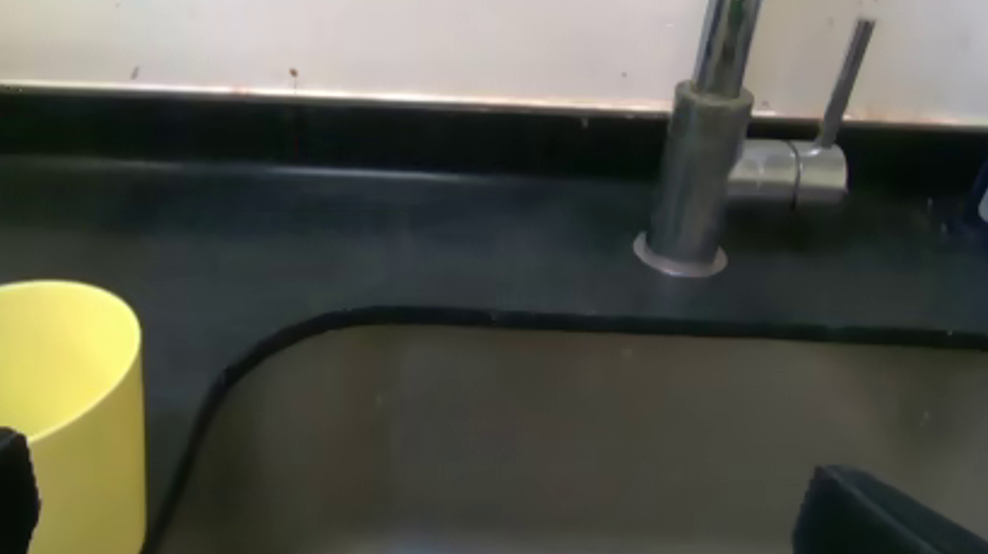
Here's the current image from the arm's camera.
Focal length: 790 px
- If this photo is mirrored horizontally, which side of the faucet seen at (721, 169) will the yellow cup seen at (15, 357) be on, right or left? Format: JSON
- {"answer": "right"}
- If the picture were rotated 90 degrees clockwise, would the yellow cup seen at (15, 357) appear above or below the faucet seen at (721, 169)? Format: JSON
- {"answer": "above"}
- A robot must reject the incorrect claim about distance to the camera. Which does it reject: the yellow cup seen at (15, 357) is nearer or the faucet seen at (721, 169) is nearer? Format: JSON
- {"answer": "the faucet is nearer"}
